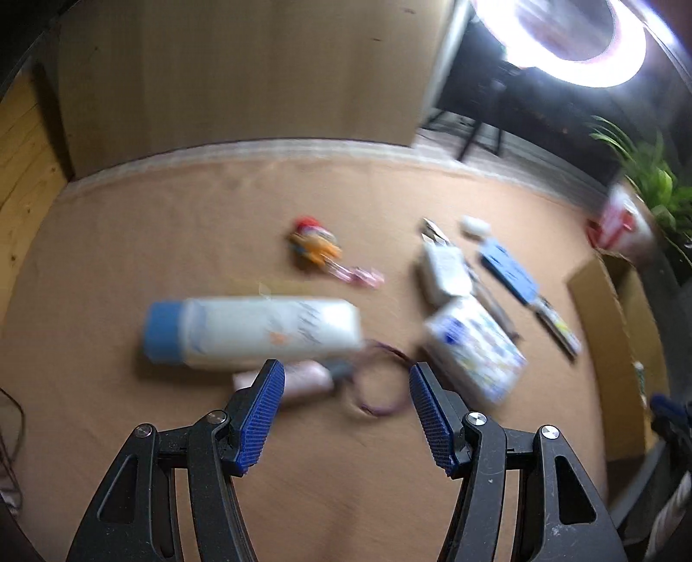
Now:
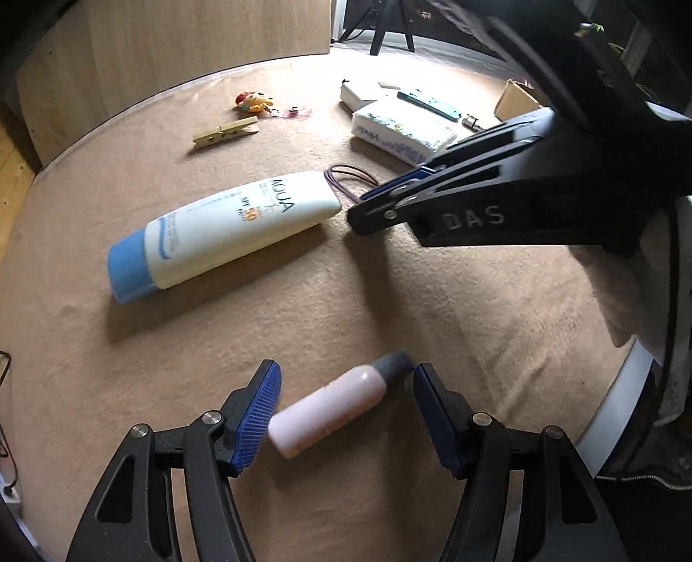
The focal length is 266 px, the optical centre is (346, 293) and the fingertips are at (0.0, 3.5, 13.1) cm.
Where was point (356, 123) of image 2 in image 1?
[427, 338]
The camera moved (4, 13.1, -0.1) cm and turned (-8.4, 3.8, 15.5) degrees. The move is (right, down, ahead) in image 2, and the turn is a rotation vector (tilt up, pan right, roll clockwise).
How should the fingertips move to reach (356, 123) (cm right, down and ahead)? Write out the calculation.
In image 1: (427, 338)
Lens distortion: too large to triangulate
Estimated depth ≈ 18.5 cm
Right of the camera ≈ 0.8 cm
Down from the camera ≈ -13.9 cm
From the fingertips = (right, down, depth) − fingertips = (0.8, -13.9, 18.5) − (0.0, 3.5, 13.1) = (0.8, -17.4, 5.4) cm
Between the fingers? no
